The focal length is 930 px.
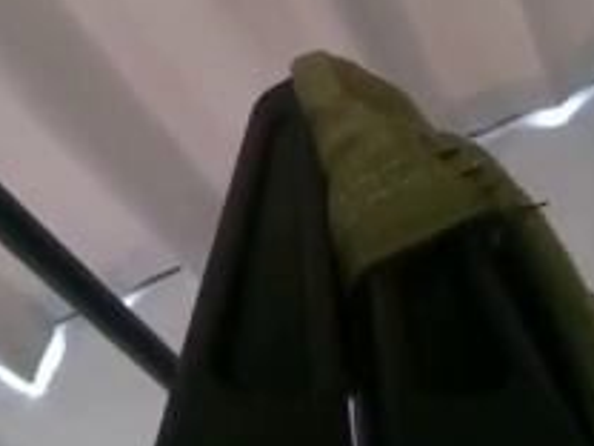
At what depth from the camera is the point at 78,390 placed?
5.353 feet

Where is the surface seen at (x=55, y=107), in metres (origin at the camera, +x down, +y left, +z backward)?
(-0.162, 0.334, -1.262)

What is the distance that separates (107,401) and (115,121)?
51.8 centimetres

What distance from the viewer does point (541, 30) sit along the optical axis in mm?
1406

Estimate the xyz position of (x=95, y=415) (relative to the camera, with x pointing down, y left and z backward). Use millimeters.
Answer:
(324, 341, -1592)

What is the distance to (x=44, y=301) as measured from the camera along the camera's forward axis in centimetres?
166.3

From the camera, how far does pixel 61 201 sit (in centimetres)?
145.4

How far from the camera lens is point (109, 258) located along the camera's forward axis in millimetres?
1595

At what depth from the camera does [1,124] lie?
50.52 inches

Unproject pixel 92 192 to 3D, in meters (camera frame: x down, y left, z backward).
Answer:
(-0.048, 0.313, -1.417)

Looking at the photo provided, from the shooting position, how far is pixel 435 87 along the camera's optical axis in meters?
1.432

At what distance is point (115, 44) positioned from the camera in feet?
4.156

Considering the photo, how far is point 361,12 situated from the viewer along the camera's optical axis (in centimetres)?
126.8
